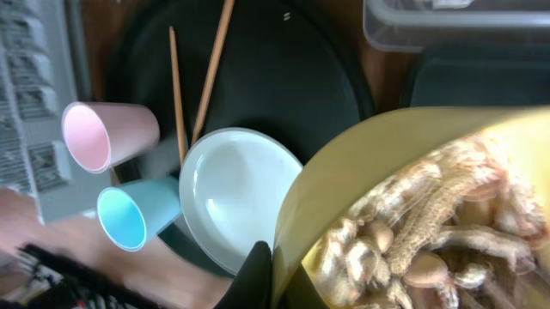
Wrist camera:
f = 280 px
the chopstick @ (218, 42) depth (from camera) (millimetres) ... 302
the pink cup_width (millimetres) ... 72
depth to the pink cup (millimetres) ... 293
